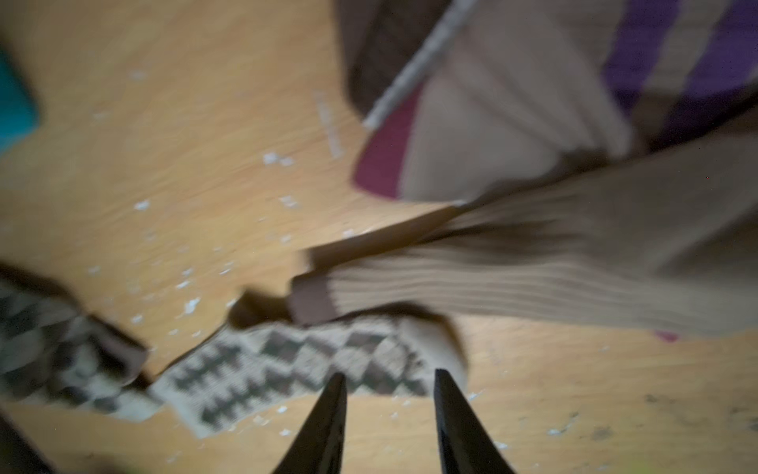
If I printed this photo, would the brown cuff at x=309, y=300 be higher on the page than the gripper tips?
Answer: Yes.
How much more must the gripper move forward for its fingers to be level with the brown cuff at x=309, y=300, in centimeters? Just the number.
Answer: 6.6
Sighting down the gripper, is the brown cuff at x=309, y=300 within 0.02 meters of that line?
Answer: No.
